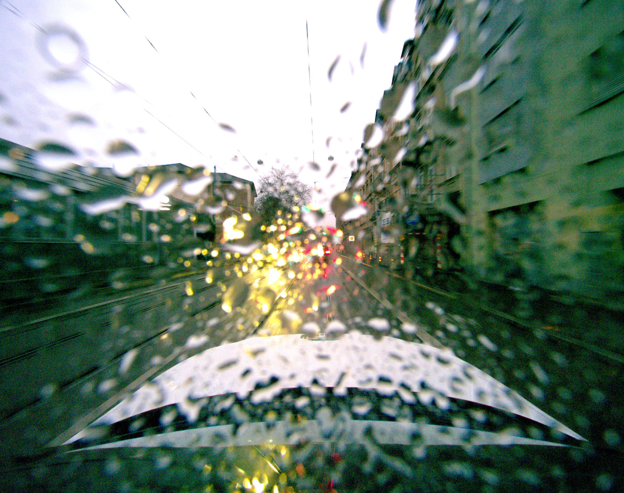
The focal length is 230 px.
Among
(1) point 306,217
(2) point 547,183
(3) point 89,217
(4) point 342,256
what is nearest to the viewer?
(2) point 547,183

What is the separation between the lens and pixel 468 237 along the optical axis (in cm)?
1066

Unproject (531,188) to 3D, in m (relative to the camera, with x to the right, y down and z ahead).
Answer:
(6.98, -1.83, 7.57)

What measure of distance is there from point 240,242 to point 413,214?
3944cm

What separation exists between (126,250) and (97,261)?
2.19 meters

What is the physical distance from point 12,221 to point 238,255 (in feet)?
107

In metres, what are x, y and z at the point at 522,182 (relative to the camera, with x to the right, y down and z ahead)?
(6.96, -2.10, 7.89)

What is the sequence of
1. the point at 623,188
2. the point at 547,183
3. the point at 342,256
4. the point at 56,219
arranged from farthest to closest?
the point at 342,256, the point at 56,219, the point at 547,183, the point at 623,188

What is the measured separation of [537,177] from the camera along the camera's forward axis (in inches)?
290

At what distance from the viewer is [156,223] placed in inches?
736

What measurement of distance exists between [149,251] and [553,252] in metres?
22.6

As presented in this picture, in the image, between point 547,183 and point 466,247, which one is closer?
point 547,183

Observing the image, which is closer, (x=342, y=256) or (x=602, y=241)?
(x=602, y=241)

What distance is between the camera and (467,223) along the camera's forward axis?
35.5 feet

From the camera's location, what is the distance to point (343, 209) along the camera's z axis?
225ft

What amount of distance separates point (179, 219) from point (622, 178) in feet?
84.8

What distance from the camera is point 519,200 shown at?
8.06m

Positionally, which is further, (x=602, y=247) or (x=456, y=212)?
(x=456, y=212)

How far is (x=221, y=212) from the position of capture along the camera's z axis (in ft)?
147

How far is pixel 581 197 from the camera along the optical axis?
20.3 feet

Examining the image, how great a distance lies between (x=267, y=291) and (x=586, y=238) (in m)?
8.97

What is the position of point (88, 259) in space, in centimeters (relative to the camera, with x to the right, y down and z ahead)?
(-1293, 83, 1323)

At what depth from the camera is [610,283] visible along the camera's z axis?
18.9 feet
